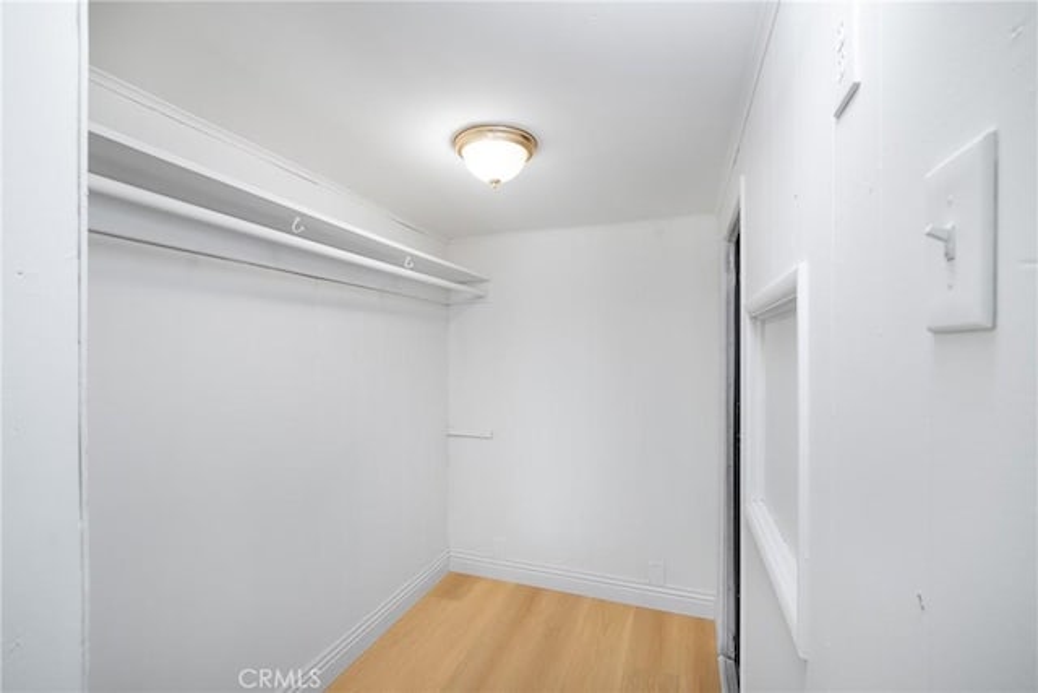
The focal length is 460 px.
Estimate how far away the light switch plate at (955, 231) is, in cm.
33.9
